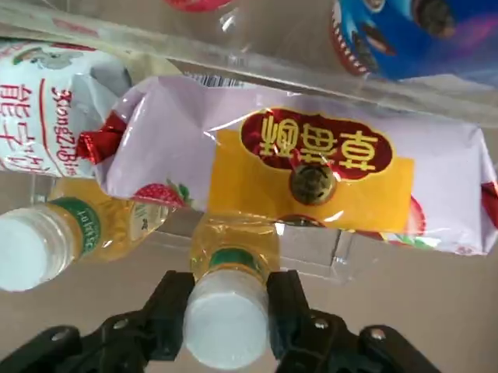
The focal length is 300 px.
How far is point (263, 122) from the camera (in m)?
0.12
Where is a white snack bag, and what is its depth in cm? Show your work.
Position in the image: (47, 116)
Edges: (61, 175), (66, 45)
Span in the image = √((66 − 61)² + (175 − 45)²) = 130 px
Physical span ≈ 5.8 cm
Distance = focal length × physical span ÷ span in the image = 300 × 5.8 ÷ 130 = 13.4 cm
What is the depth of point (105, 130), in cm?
12.3
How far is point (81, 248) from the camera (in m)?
0.17
